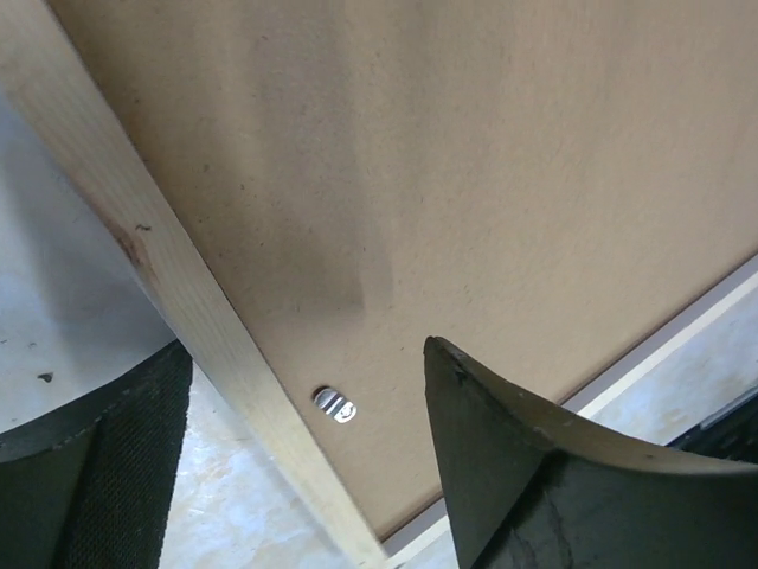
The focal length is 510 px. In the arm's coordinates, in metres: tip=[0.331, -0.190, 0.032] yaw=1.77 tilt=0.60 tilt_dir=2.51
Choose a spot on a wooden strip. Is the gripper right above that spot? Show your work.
Wooden strip: pixel (12, 30)
Going straight down, the gripper lands at: (286, 326)
Gap right in the image ≈ -0.058 m
Gap up in the image ≈ 0.084 m
Image right, in the arm's axes = (cos(yaw), sin(yaw)) = (cos(1.77), sin(1.77)) = (-0.198, 0.980)
Image up, in the arm's axes = (-sin(yaw), cos(yaw)) = (-0.980, -0.198)
Move = gap right × image right + gap up × image up = -0.058 × (-0.198, 0.980) + 0.084 × (-0.980, -0.198) = (-0.071, -0.073) m
Target = tip + move = (0.331, -0.190) + (-0.071, -0.073) = (0.260, -0.263) m
Length of the move = √((-0.071)² + (-0.073)²) = 0.102 m
Lined up (within 0.02 m)? 0.102 ≥ 0.02, so no
